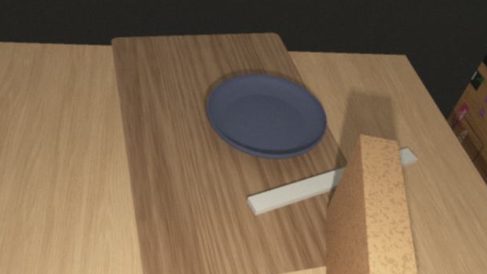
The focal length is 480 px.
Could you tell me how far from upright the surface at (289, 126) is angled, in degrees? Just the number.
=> 90
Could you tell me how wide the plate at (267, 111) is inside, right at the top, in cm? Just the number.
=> 18
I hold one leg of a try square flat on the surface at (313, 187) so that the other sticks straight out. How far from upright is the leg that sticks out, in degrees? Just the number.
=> 0
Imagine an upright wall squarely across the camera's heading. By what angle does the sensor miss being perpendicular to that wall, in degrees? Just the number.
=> 46
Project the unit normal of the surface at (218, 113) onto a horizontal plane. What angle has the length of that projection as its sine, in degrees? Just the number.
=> 23
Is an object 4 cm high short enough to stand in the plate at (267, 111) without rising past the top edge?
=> Nope
